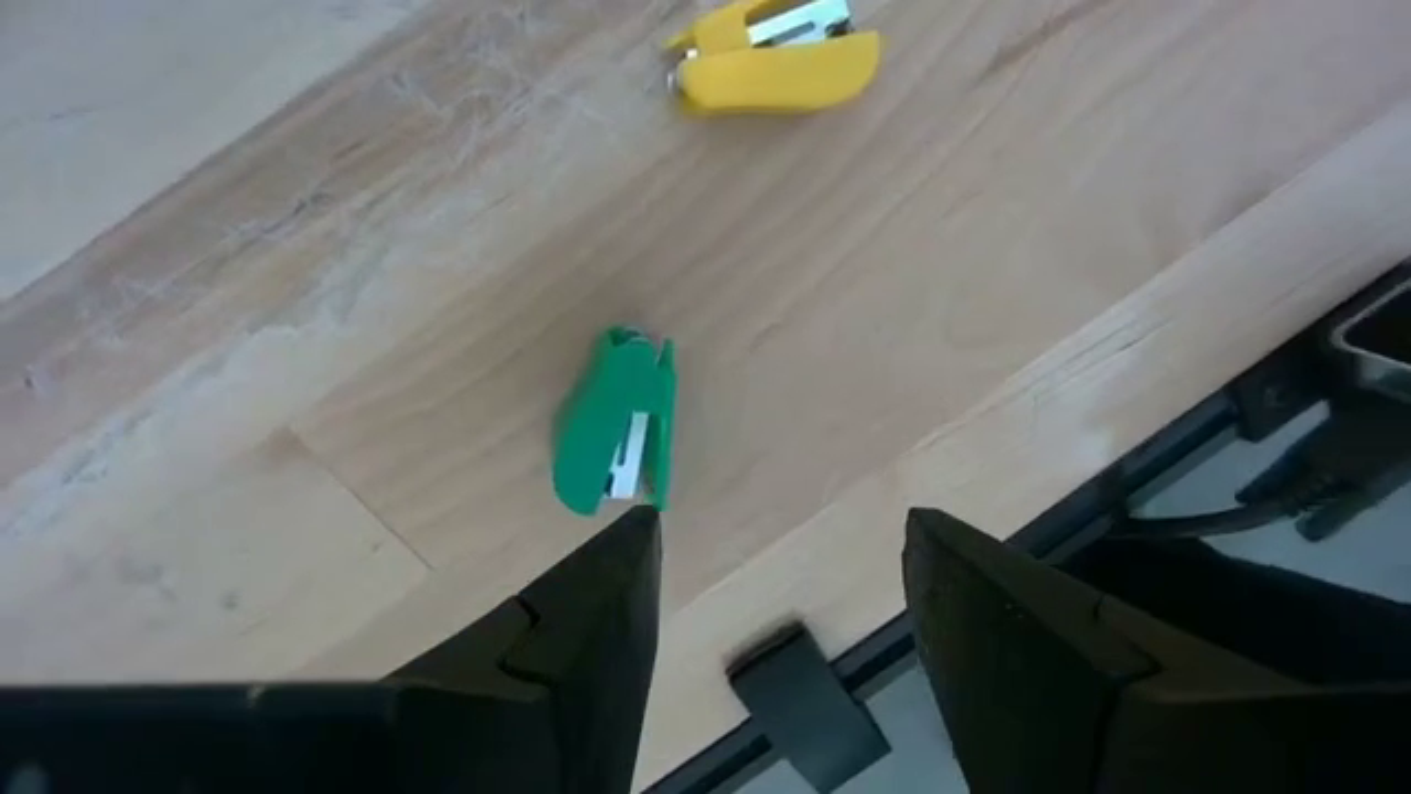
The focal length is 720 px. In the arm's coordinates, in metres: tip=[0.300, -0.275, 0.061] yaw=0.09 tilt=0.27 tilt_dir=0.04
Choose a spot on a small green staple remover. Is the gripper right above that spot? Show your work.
Small green staple remover: pixel (614, 420)
Spot straight below the gripper: (679, 389)
Offset right in the image ≈ -0.017 m
Offset up in the image ≈ -0.001 m
Image right, in the arm's axes = (cos(yaw), sin(yaw)) = (cos(0.09), sin(0.09)) = (0.996, 0.090)
Image up, in the arm's axes = (-sin(yaw), cos(yaw)) = (-0.090, 0.996)
Move = offset right * image right + offset up * image up = -0.017 * (0.996, 0.090) + (-0.001) * (-0.090, 0.996) = (-0.017, -0.003) m
New position = tip + move = (0.300, -0.275) + (-0.017, -0.003) = (0.283, -0.278) m
Distance to move = sqrt((-0.017)^2 + (-0.003)^2) = 0.017 m
Lined up (within 0.02 m)? 0.017 < 0.02, so yes
